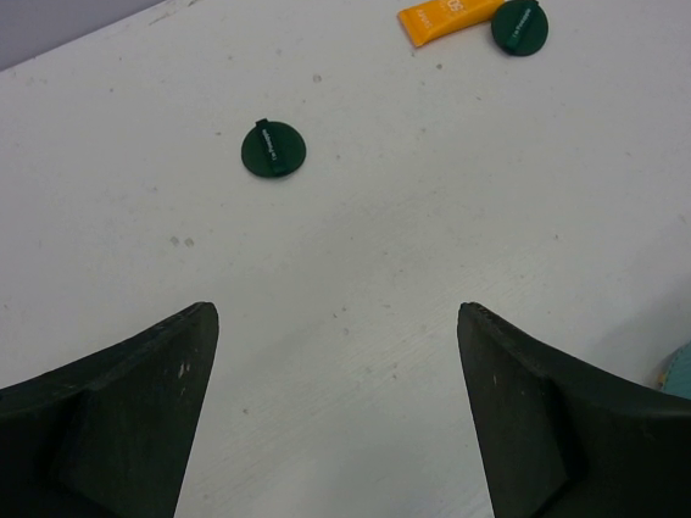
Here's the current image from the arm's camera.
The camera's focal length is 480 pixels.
**If this camera image were flipped horizontally once, which side of the dark green compact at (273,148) would the orange-and-white packet at (466,7) be on: left or right? Format: JSON**
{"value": "left"}

**Turned upside down, would this picture show the dark green compact on the gripper's right? Format: JSON**
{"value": "yes"}

